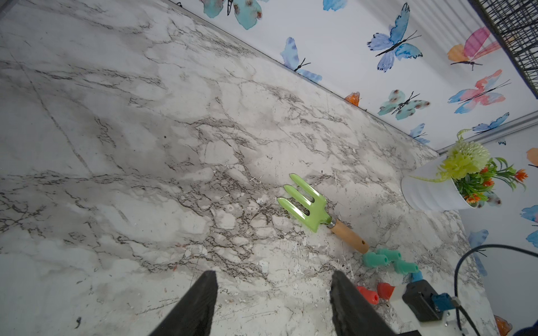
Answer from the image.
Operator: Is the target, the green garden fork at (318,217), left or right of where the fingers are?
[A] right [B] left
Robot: [A] right
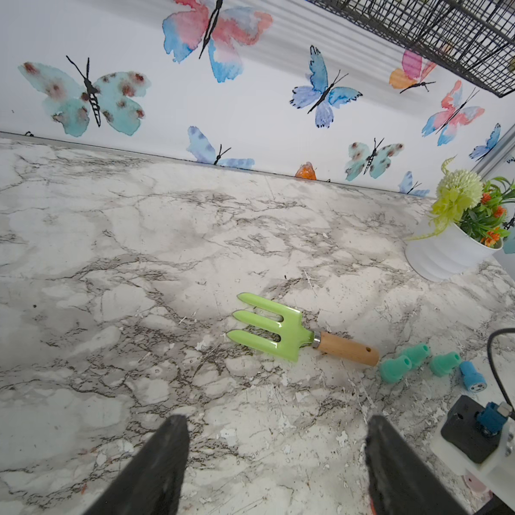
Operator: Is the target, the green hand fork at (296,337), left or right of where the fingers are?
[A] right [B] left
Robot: [A] right
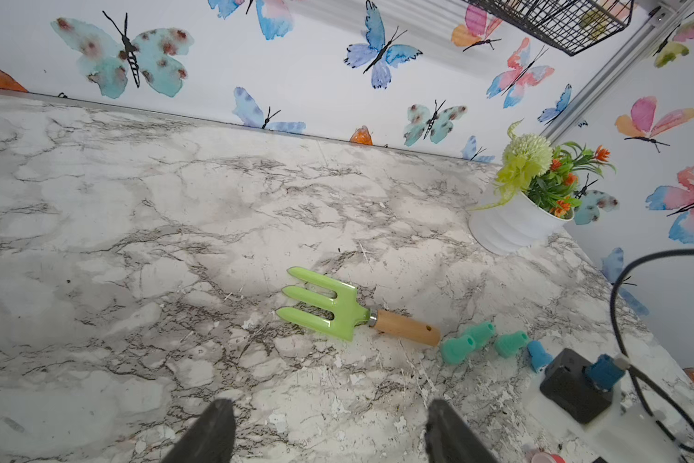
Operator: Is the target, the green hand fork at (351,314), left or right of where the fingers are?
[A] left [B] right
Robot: [B] right
